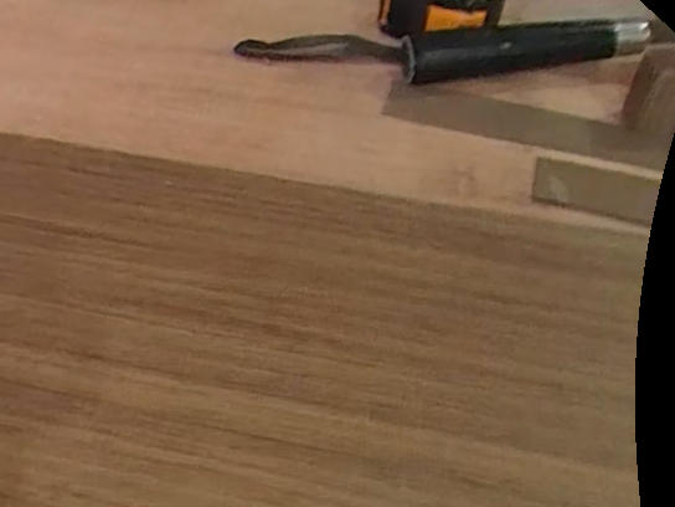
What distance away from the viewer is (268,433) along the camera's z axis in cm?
21.4

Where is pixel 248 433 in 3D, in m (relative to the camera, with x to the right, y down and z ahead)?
(-0.026, 0.053, 0.214)

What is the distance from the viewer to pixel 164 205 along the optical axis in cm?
27.3

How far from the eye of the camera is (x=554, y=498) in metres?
0.21

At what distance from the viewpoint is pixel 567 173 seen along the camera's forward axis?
33.6cm

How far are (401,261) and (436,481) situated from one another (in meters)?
0.08

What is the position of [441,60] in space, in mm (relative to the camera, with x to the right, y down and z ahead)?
(53, -98, 365)

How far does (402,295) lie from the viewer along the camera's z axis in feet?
0.82

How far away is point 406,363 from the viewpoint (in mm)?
234

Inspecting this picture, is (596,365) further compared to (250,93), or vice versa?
(250,93)

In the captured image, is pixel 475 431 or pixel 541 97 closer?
pixel 475 431

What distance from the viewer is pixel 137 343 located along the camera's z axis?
233 millimetres

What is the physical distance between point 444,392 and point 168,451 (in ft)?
0.28

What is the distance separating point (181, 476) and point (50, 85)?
22.9 cm

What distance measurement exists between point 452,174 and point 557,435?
14.1 centimetres

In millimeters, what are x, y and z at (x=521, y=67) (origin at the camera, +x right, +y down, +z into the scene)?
(96, -97, 375)

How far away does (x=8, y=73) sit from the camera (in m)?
0.36

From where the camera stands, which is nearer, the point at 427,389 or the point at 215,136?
the point at 427,389

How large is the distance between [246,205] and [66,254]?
67 millimetres

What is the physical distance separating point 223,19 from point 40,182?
0.16 meters

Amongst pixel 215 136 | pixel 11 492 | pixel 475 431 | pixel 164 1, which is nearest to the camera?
pixel 11 492

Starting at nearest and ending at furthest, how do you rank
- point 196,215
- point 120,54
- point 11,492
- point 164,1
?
point 11,492 < point 196,215 < point 120,54 < point 164,1

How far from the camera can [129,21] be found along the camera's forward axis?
1.272ft
